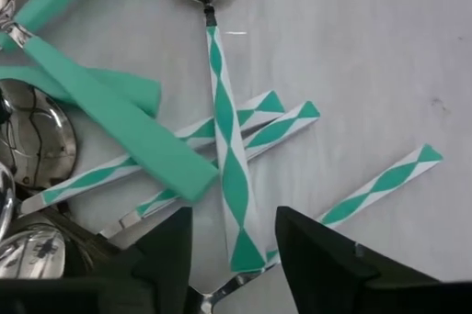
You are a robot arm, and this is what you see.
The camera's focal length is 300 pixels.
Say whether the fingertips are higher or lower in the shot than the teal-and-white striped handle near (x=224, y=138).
Lower
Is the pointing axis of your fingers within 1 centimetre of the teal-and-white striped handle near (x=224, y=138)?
No
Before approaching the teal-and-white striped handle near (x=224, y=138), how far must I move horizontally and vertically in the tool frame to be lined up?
Left 0.1 inches; up 0.8 inches
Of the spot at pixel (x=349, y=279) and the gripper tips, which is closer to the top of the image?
The gripper tips
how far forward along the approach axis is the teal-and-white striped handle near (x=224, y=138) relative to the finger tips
1.3 inches
